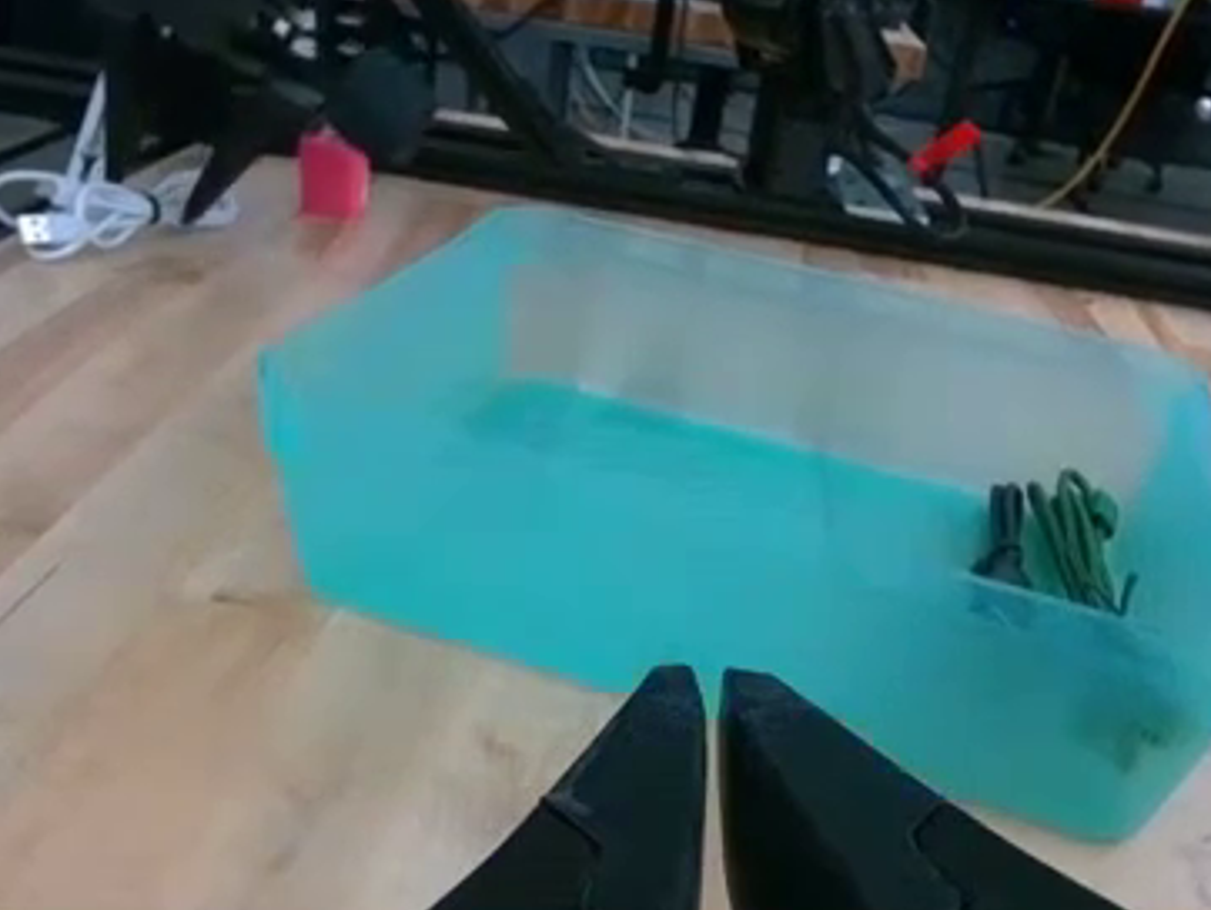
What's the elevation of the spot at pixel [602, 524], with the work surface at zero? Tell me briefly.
Its height is 0.052 metres.
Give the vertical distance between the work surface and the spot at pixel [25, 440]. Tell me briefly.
It's 0.000 metres up.
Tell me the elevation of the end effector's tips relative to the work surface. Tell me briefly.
The drop is 0.117 metres.
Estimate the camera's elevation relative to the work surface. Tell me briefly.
It's 0.190 metres up.
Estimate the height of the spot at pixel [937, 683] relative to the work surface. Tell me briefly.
It's 0.034 metres up.
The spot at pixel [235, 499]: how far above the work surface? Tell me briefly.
It's 0.000 metres up.
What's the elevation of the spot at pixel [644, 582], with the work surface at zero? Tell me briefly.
Its height is 0.038 metres.
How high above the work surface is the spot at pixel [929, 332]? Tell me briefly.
It's 0.055 metres up.
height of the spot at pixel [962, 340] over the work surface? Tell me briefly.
It's 0.055 metres up.
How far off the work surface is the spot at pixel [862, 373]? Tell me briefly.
Its height is 0.035 metres.
